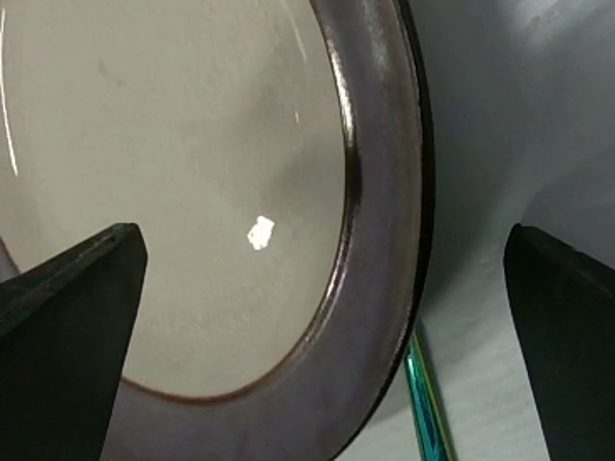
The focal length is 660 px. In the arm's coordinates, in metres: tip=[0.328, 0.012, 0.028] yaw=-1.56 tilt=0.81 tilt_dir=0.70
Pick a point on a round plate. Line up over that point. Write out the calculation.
Round plate: at (243, 446)
Going straight down, the gripper lands at: (338, 228)
Error right in the image: about -0.029 m
Error up in the image: about -0.071 m
Image right, in the arm's axes = (cos(yaw), sin(yaw)) = (cos(-1.56), sin(-1.56)) = (0.011, -1.000)
Image up, in the arm's axes = (-sin(yaw), cos(yaw)) = (1.000, 0.011)
Move = error right * image right + error up * image up = -0.029 * (0.011, -1.000) + (-0.071) * (1.000, 0.011) = (-0.071, 0.028) m
Target = tip + move = (0.328, 0.012) + (-0.071, 0.028) = (0.257, 0.040) m
Length of the move = sqrt((-0.071)^2 + 0.028^2) = 0.076 m
Lined up already (within 0.02 m)? 0.076 >= 0.02, so no
